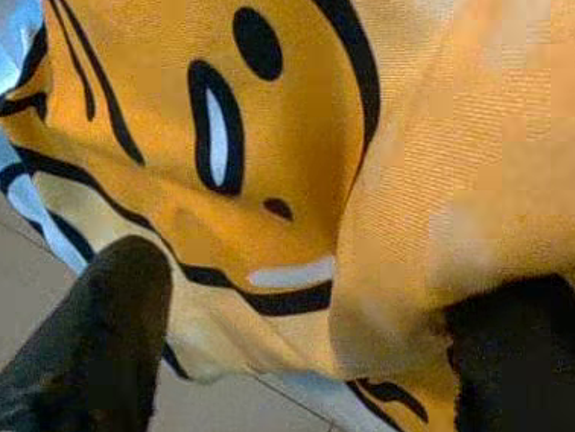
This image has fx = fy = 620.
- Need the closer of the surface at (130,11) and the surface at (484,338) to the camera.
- the surface at (484,338)
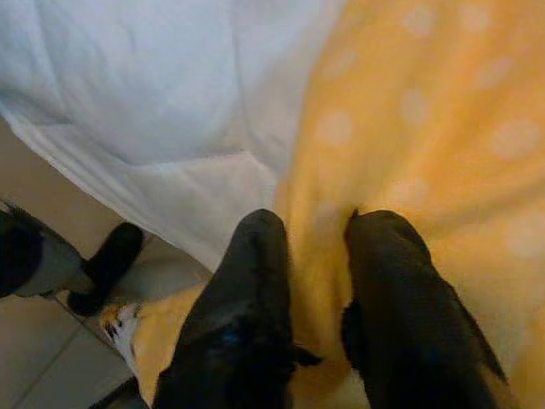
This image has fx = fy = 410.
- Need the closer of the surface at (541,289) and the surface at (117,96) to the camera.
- the surface at (541,289)
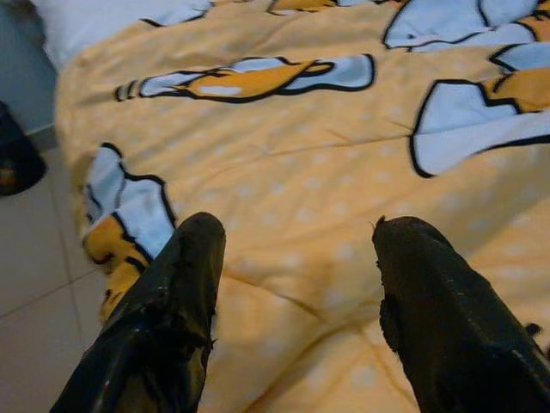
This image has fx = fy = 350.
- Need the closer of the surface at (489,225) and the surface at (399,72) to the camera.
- the surface at (489,225)
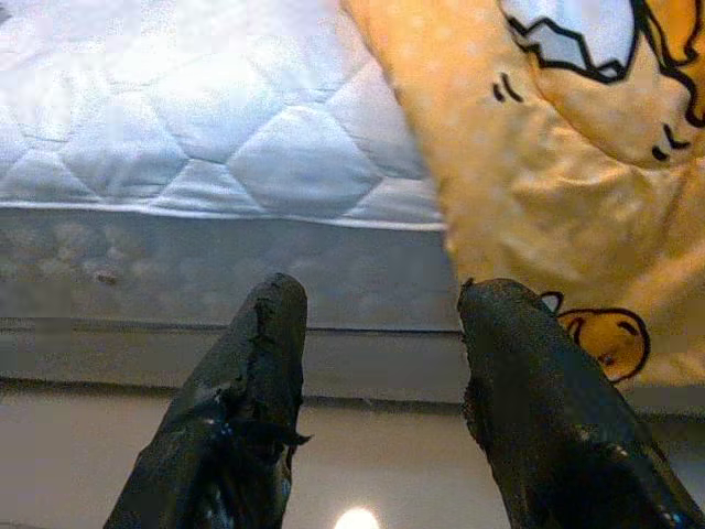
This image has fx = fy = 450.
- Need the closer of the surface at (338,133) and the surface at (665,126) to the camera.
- the surface at (665,126)
